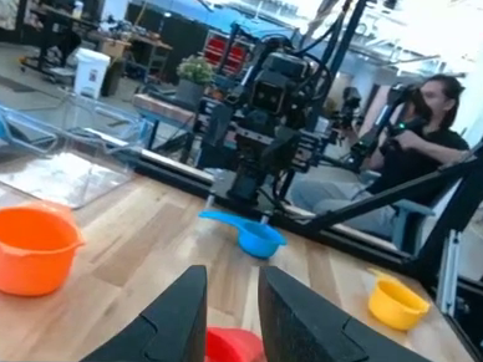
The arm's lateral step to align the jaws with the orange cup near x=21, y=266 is 16.1 centimetres to the left.
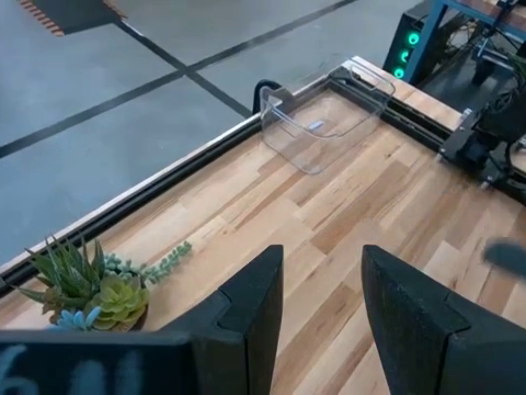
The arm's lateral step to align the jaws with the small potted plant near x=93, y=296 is 24.1 centimetres to the left.
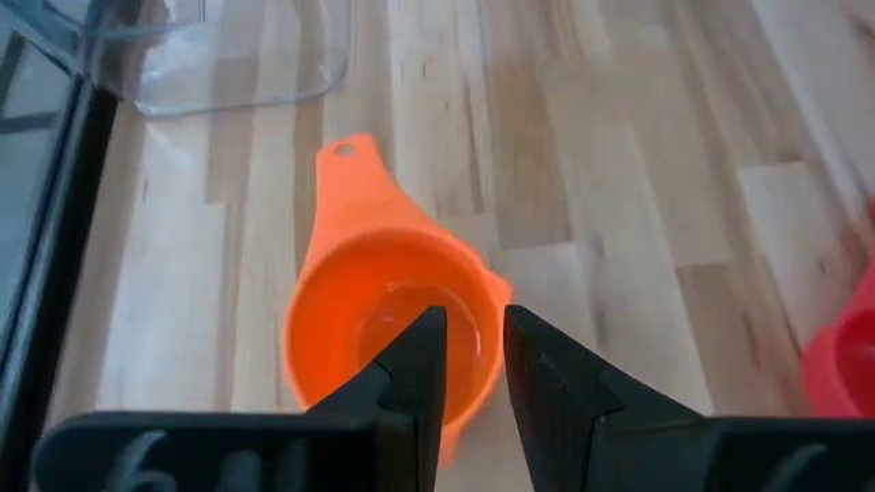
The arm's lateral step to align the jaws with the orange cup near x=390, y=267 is 3.3 centimetres to the left.
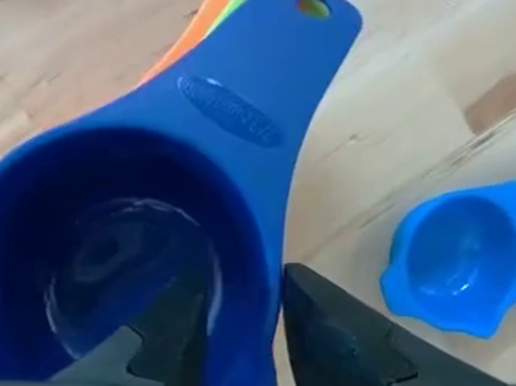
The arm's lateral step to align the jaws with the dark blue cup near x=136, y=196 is 3.0 centimetres to the left.
